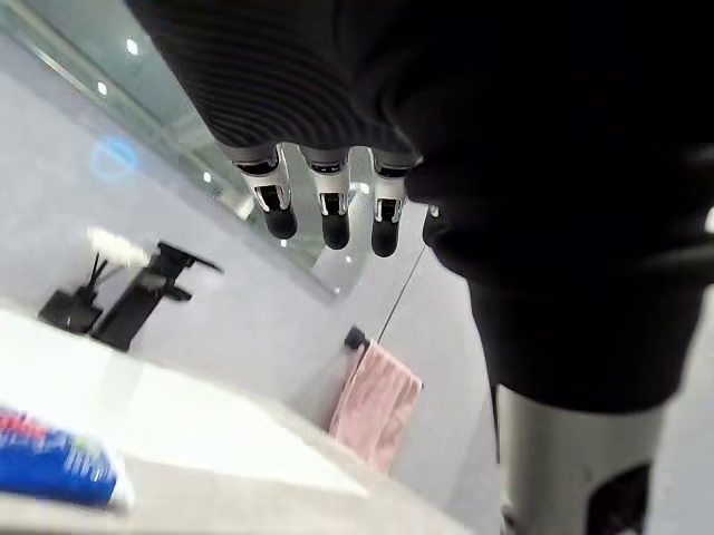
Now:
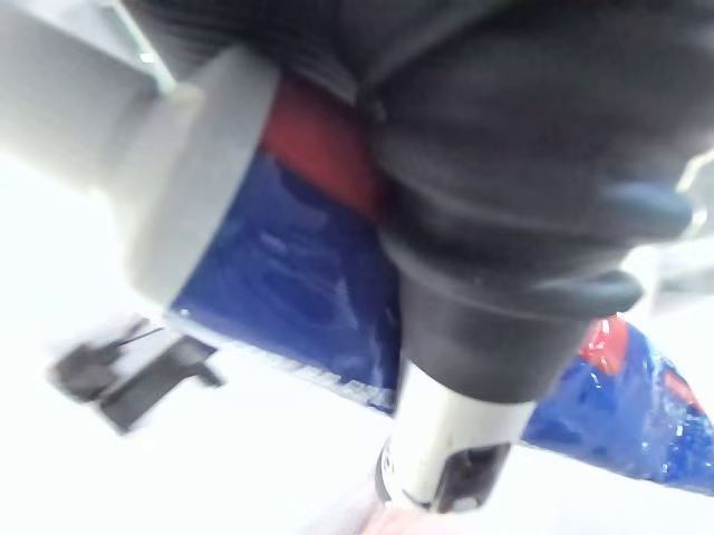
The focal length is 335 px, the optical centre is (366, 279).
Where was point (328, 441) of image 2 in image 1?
[288, 328]
